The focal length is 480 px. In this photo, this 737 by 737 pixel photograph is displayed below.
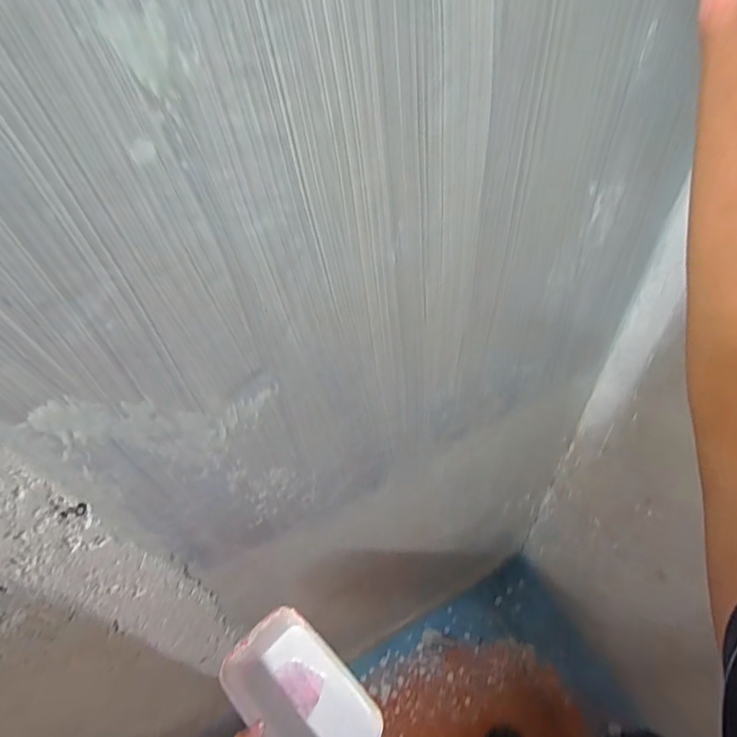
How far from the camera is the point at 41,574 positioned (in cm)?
51.2

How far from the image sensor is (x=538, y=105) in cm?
42.3

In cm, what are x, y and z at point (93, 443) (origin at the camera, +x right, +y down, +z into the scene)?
(-24.3, 6.6, 43.7)

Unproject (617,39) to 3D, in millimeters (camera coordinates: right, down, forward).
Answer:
(217, -286, 415)

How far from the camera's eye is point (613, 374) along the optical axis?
870 mm

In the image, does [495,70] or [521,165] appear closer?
[495,70]

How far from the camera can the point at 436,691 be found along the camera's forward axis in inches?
53.78

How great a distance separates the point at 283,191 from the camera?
0.366 m

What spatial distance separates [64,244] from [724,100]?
0.402 metres

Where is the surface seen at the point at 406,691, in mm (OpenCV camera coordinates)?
(114, 935, 1370)

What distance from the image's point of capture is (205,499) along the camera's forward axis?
0.563 meters

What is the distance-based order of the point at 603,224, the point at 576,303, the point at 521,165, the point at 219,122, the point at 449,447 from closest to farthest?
the point at 219,122, the point at 521,165, the point at 603,224, the point at 576,303, the point at 449,447

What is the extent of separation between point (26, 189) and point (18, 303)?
0.080 m

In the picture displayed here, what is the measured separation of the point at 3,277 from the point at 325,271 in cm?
22.9

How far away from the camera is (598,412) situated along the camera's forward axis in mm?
933

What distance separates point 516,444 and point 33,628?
80.7 cm

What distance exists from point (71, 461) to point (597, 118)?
0.589 metres

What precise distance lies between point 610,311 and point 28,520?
0.790 metres

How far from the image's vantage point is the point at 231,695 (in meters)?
0.531

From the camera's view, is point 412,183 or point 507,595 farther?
point 507,595

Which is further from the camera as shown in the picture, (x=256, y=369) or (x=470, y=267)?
(x=470, y=267)

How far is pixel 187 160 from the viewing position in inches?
12.68

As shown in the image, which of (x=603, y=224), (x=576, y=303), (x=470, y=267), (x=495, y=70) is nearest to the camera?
(x=495, y=70)
